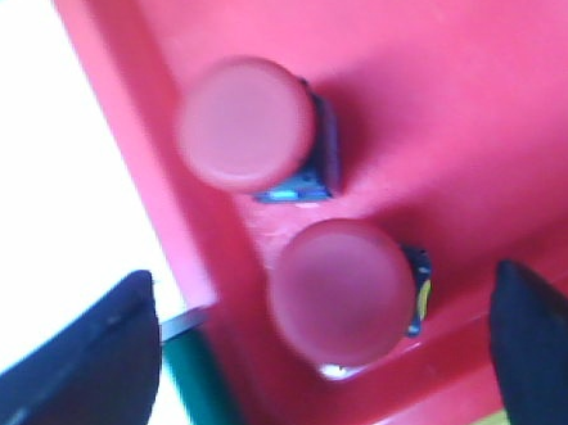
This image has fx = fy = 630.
**How wide is the red button at (342, 288), for grasping purposes in millimetres?**
For the red button at (342, 288), the width is 38 millimetres.

**At what distance from the camera does the red button at (342, 288) appear in millimetres?**
The depth of the red button at (342, 288) is 162 millimetres.

**Camera distance of the red tray in millimetres?**
In this image, the depth of the red tray is roughly 238 millimetres.

